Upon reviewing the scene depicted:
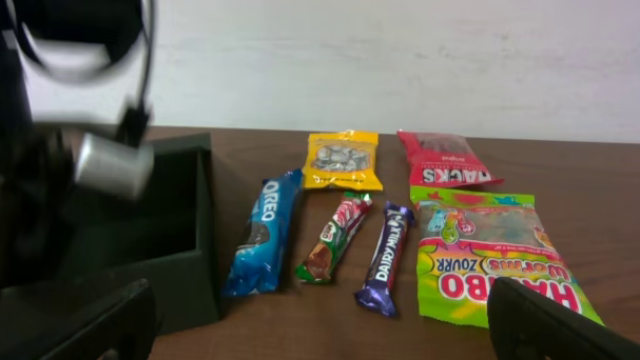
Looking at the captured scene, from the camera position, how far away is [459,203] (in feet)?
1.26

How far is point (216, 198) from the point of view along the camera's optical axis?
1.453ft

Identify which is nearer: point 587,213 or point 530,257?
point 530,257

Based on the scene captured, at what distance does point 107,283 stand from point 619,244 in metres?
0.47

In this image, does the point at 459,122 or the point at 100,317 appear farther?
the point at 459,122

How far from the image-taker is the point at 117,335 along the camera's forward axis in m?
0.08

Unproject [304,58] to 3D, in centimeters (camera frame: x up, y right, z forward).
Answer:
(20.8, -2.7, 58.5)

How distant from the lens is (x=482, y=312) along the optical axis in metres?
0.28

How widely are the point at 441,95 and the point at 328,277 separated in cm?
40.4

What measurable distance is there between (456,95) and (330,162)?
0.27 m

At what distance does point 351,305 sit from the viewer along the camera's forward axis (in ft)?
0.97

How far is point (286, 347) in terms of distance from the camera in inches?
10.34

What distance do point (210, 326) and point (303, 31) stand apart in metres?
0.47

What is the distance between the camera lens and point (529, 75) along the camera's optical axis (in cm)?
53.8

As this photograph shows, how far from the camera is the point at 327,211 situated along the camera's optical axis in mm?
416

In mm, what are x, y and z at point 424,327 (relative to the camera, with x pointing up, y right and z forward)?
(-120, 84, 275)

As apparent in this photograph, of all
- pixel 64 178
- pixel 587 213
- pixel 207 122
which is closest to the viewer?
pixel 64 178

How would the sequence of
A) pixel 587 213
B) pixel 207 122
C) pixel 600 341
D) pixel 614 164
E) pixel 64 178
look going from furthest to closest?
pixel 207 122, pixel 614 164, pixel 587 213, pixel 64 178, pixel 600 341

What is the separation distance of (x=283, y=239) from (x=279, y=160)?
0.22 meters

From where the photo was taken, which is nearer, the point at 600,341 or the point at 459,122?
the point at 600,341

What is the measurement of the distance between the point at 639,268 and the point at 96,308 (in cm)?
43.7

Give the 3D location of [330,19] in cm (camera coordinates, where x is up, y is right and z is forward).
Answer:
(25.9, 1.7, 54.9)

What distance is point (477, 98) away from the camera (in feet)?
1.87
